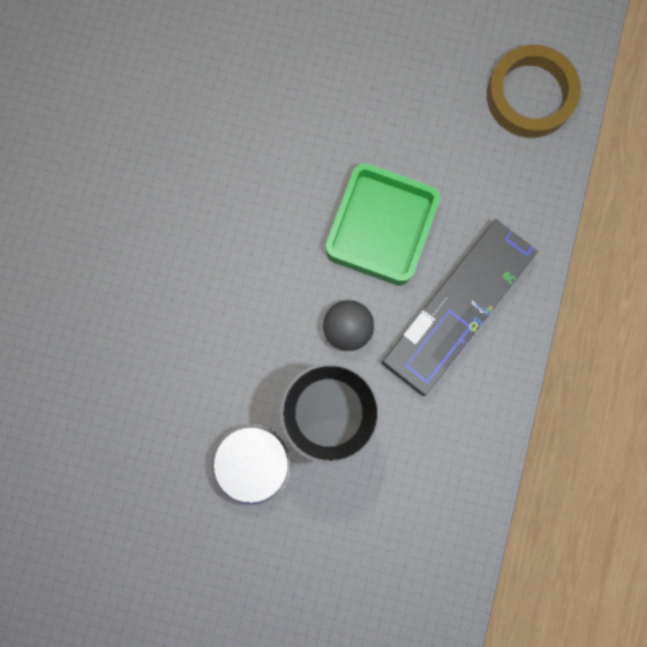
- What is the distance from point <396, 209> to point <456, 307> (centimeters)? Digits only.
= 13.6
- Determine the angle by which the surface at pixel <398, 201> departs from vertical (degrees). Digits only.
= 90
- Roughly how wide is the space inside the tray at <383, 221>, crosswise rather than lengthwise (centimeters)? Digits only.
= 8.9
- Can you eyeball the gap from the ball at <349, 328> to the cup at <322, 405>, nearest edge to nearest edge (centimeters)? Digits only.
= 2.7
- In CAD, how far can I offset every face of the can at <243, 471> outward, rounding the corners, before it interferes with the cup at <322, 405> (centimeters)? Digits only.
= 1.6
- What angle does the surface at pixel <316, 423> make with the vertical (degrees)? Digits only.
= 90
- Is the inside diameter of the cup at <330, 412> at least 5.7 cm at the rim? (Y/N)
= Y
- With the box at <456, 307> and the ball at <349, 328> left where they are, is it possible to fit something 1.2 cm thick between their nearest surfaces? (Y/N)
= Y
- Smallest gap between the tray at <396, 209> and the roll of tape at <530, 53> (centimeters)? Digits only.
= 12.1
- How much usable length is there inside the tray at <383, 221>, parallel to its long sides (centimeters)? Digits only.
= 10.0
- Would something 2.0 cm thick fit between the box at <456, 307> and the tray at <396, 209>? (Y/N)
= Y
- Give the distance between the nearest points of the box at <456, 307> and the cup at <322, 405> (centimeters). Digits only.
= 3.9
